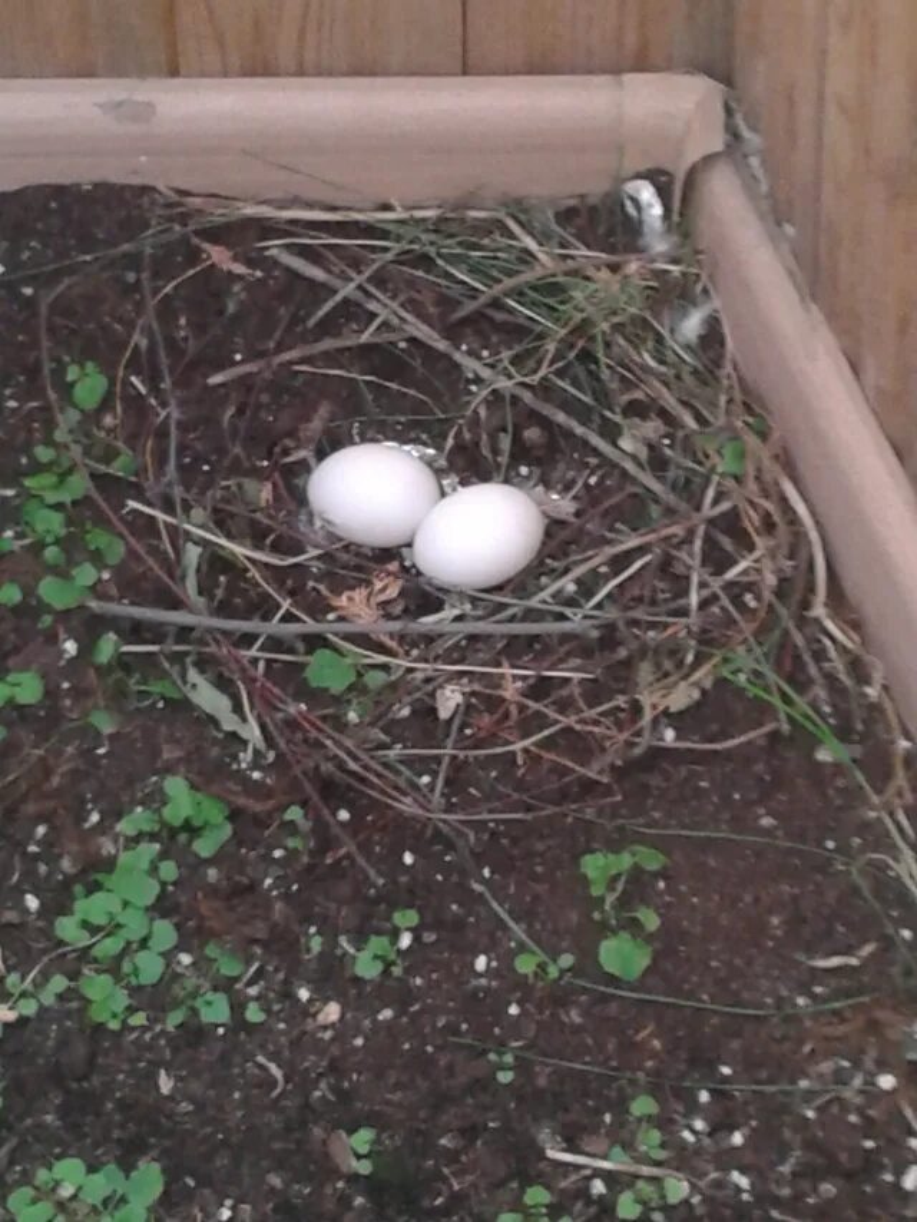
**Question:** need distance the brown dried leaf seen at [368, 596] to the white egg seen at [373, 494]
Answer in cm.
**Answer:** 2.9

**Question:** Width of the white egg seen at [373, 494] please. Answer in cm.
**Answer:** 3.0

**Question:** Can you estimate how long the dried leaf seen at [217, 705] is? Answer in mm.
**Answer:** 30

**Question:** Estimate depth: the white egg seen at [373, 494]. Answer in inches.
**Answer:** 27.4

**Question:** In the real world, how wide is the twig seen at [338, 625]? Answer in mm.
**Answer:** 4

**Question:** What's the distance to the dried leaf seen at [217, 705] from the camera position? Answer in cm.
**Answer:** 67.5

